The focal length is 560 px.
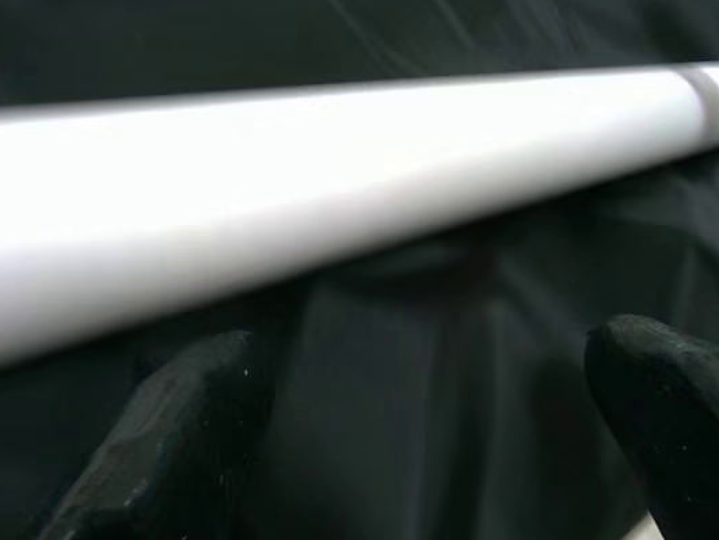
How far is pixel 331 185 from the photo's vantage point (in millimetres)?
105

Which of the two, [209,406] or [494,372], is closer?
[209,406]

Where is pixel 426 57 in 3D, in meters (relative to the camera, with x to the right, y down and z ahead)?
(0.020, -0.062, 0.163)

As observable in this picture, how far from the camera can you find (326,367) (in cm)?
11.0

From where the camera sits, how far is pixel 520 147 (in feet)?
0.41

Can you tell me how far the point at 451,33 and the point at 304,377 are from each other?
11.9 centimetres

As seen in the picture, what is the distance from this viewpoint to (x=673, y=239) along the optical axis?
0.16 meters

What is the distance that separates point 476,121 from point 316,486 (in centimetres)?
8.2

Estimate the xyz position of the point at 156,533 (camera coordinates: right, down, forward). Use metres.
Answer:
(-0.023, 0.030, 0.062)

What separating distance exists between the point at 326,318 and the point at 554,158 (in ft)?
0.23

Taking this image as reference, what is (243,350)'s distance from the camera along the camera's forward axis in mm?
88

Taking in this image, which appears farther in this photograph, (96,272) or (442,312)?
(442,312)

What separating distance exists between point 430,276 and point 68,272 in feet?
0.24

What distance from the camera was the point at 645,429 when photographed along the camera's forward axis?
0.253 ft

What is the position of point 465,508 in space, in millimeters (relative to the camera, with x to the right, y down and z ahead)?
(21, 47, 106)

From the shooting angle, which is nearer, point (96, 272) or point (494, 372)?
point (96, 272)

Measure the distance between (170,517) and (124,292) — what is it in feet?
0.13

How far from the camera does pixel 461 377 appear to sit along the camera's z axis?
4.62 inches

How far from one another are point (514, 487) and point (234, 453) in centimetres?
6.3

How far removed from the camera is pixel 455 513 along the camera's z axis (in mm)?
105

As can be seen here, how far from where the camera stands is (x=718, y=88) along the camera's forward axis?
0.16 metres
